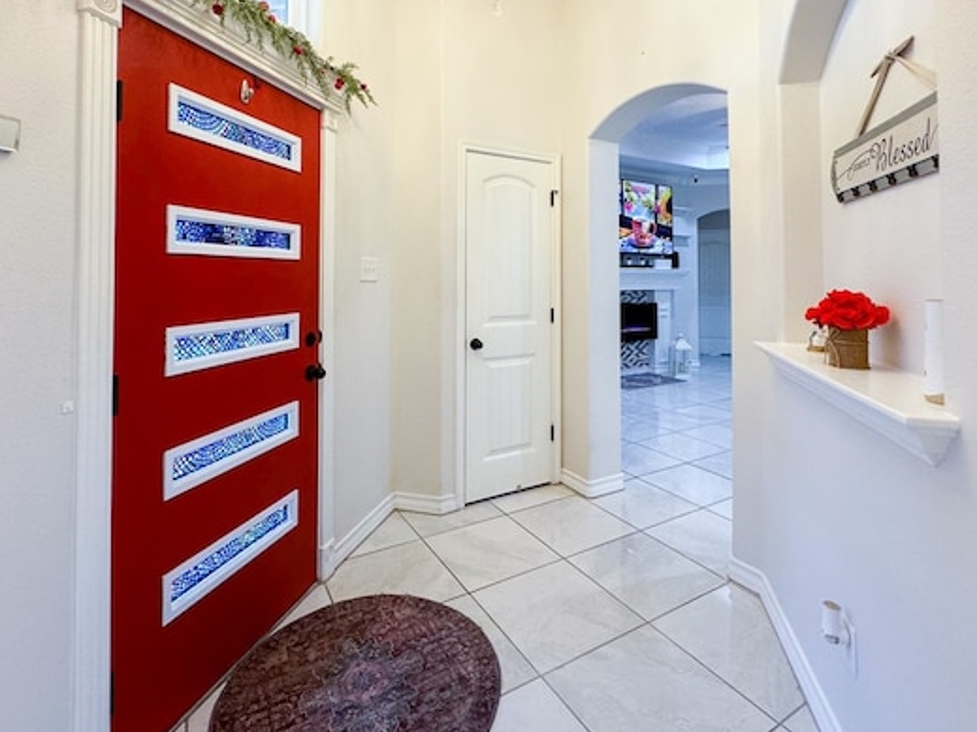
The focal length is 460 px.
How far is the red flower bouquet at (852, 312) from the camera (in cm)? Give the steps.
Edge pixels: (808, 307), (890, 320)
Real size ≈ 23.1 cm
Apparent size = √((890 − 808)² + (320 − 307)²) = 83 px
Distance from the camera = focal length × real size ÷ apparent size = 460 × 23.1 ÷ 83 = 128.0 cm
